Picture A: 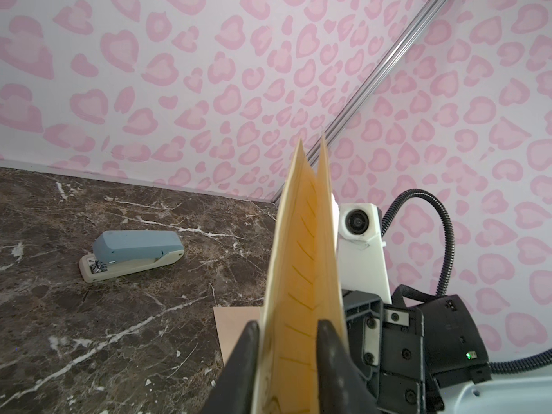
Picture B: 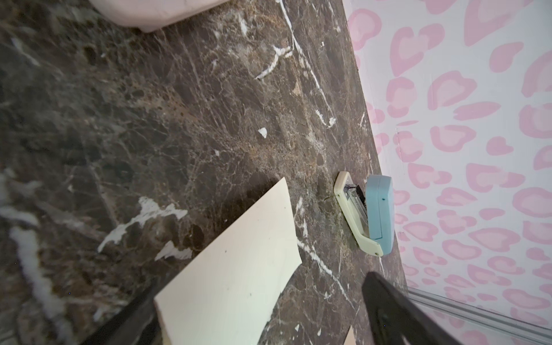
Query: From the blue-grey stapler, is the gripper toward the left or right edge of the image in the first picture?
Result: Right.
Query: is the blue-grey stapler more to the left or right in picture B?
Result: Right.
